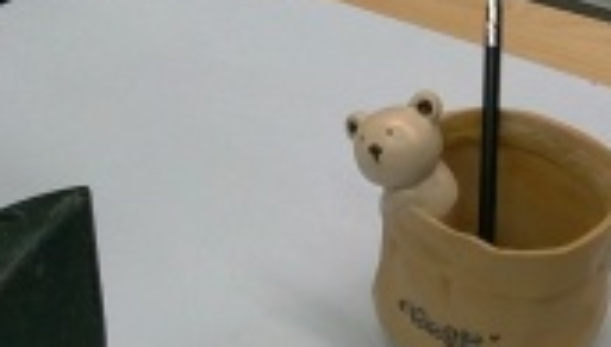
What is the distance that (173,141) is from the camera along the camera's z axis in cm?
41.9

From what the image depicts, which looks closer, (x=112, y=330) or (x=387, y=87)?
(x=112, y=330)

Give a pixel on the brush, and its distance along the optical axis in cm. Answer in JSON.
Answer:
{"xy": [491, 87], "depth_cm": 26.0}

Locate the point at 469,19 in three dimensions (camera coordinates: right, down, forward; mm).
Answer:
(111, -103, 515)

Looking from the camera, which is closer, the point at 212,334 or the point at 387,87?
the point at 212,334

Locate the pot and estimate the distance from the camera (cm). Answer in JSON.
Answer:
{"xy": [498, 259], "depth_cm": 22.1}

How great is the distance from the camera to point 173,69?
477mm

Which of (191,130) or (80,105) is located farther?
(80,105)

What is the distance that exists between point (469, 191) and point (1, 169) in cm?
25.8

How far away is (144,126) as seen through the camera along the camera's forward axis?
43.3 cm

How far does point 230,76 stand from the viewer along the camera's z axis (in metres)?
0.46

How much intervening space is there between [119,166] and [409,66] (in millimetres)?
170

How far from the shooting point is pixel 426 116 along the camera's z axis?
23.3 cm

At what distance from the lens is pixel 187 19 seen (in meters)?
0.53

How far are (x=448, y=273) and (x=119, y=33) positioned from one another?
35.3cm

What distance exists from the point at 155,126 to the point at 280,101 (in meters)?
0.07

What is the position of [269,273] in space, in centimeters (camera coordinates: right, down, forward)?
(-1.5, 4.3, 33.3)

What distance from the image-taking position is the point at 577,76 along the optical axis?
16.24 inches

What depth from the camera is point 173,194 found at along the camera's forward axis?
1.258 feet
